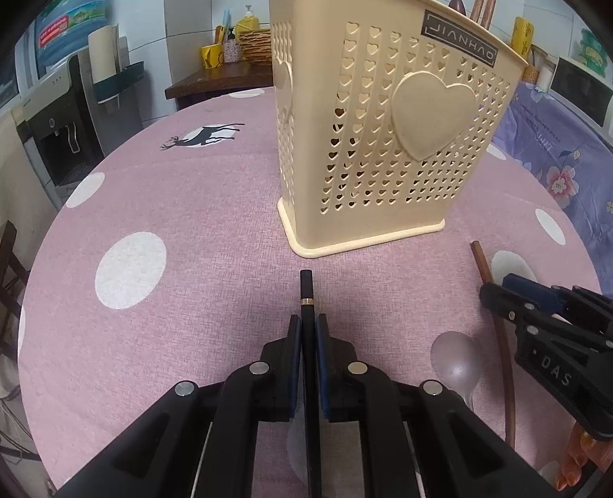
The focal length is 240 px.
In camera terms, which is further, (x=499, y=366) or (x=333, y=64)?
(x=499, y=366)

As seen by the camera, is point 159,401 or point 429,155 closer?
point 159,401

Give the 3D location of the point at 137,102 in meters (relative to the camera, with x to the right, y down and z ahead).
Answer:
(-0.603, -0.532, 0.590)

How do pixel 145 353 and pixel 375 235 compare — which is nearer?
pixel 145 353

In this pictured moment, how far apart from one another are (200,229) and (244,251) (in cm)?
4.3

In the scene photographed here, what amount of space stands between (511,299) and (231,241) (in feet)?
0.621

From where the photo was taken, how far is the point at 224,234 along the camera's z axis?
0.551 feet

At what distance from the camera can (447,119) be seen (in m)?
0.093

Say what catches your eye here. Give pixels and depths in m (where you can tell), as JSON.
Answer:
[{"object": "pale spoon", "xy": [458, 362], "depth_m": 0.114}, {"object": "water dispenser", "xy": [58, 129]}, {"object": "black chopstick", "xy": [306, 287], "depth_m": 0.138}, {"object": "cream perforated utensil holder", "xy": [386, 152], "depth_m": 0.108}]

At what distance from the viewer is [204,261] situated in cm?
15.4

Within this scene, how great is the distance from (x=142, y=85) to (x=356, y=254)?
0.909 m

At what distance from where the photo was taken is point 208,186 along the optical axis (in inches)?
8.01

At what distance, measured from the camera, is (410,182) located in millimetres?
129

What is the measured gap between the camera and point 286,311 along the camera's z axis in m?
0.135

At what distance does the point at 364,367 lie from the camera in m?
0.073

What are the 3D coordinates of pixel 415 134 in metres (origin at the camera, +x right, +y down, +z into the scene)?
(0.053, -0.056, 0.100)

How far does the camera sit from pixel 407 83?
76 millimetres

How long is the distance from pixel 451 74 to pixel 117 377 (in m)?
0.238
